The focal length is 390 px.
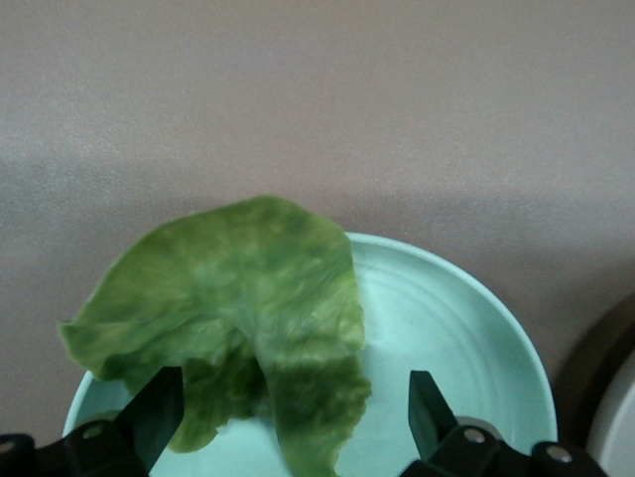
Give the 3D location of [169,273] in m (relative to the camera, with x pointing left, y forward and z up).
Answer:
(0.048, 0.123, -0.010)

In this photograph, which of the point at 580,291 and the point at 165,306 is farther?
the point at 580,291

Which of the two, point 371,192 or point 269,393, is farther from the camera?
point 371,192

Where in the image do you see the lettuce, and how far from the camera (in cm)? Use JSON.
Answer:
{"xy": [238, 318], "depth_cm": 14.6}

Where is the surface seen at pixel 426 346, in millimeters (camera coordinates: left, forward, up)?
(-47, 172, -46)

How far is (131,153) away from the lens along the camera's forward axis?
155mm

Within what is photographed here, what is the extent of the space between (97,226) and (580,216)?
0.706 feet

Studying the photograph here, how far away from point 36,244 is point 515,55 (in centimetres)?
21.8

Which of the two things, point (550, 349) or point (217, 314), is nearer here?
point (217, 314)

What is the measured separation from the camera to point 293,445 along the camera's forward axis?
156 millimetres

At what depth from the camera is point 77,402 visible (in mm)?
136

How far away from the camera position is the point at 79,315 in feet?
0.37

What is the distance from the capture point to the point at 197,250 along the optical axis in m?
0.13

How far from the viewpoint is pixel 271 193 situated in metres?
0.16

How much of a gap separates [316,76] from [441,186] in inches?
2.82

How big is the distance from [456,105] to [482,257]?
0.226ft

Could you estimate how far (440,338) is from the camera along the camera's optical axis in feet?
0.56

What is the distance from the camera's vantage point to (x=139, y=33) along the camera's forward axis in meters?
0.15
